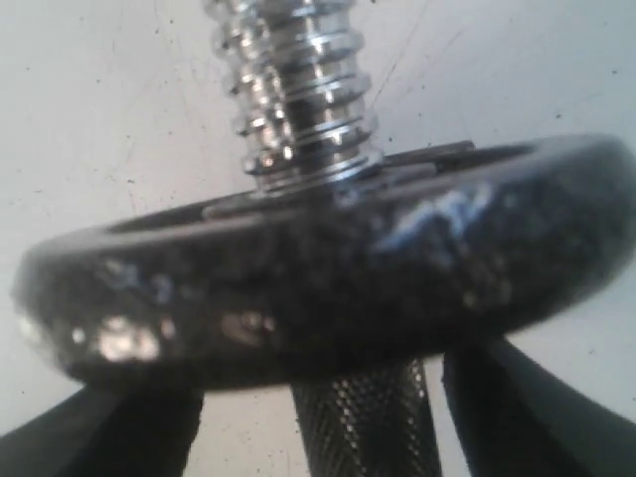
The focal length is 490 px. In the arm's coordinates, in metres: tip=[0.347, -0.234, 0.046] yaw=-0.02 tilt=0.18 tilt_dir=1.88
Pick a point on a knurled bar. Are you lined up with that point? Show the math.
Knurled bar: pixel (367, 422)
Where the gripper would land: (323, 346)
Error right in the picture ≈ 0.009 m
Error up in the picture ≈ 0.002 m
Picture right, in the arm's axes = (cos(yaw), sin(yaw)) = (cos(-0.02), sin(-0.02)) = (1.000, -0.020)
Picture up, in the arm's axes = (-sin(yaw), cos(yaw)) = (0.020, 1.000)
Move = error right * picture right + error up * picture up = 0.009 * (1.000, -0.020) + 0.002 * (0.020, 1.000) = (0.009, 0.002) m
Goal = tip + move = (0.347, -0.234) + (0.009, 0.002) = (0.356, -0.232) m
Distance to move = sqrt(0.009^2 + 0.002^2) = 0.009 m
Lined up (within 0.02 m)? 0.009 < 0.02, so yes
